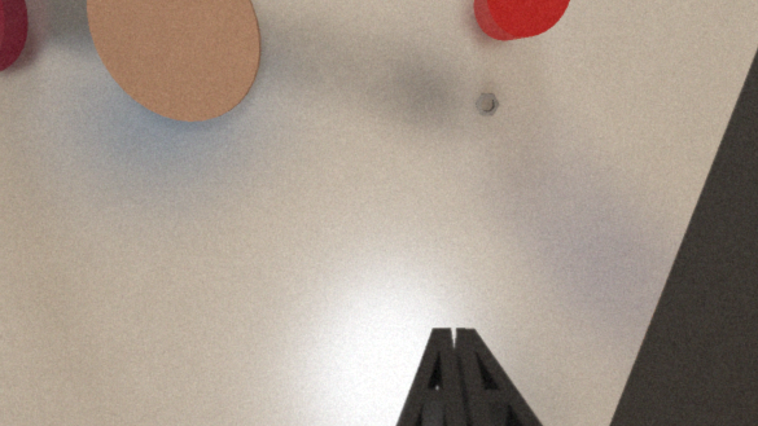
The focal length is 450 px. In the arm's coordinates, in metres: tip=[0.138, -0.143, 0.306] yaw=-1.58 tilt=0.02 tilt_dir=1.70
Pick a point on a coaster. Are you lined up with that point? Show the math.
Coaster: pixel (175, 31)
Going straight down, the gripper lands at: (436, 160)
Gap right in the picture ≈ -0.160 m
Gap up in the picture ≈ 0.075 m
Picture right, in the arm's axes = (cos(yaw), sin(yaw)) = (cos(-1.58), sin(-1.58)) = (-0.009, -1.000)
Picture up, in the arm's axes = (-sin(yaw), cos(yaw)) = (1.000, -0.009)
Move = gap right × picture right + gap up × picture up = -0.160 × (-0.009, -1.000) + 0.075 × (1.000, -0.009) = (0.076, 0.159) m
Target = tip + move = (0.138, -0.143) + (0.076, 0.159) = (0.214, 0.016) m
Length of the move = √(0.076² + 0.159²) = 0.176 m
Lined up (within 0.02 m)? 0.176 ≥ 0.02, so no
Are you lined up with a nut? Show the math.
Nut: pixel (494, 106)
Going straight down, the gripper lands at: (436, 160)
Gap right in the picture ≈ 0.035 m
Gap up in the picture ≈ 0.035 m
Picture right, in the arm's axes = (cos(yaw), sin(yaw)) = (cos(-1.58), sin(-1.58)) = (-0.009, -1.000)
Picture up, in the arm's axes = (-sin(yaw), cos(yaw)) = (1.000, -0.009)
Move = gap right × picture right + gap up × picture up = 0.035 × (-0.009, -1.000) + 0.035 × (1.000, -0.009) = (0.035, -0.035) m
Target = tip + move = (0.138, -0.143) + (0.035, -0.035) = (0.173, -0.178) m
Length of the move = √(0.035² + (-0.035)²) = 0.049 m
Lined up (within 0.02 m)? 0.049 ≥ 0.02, so no
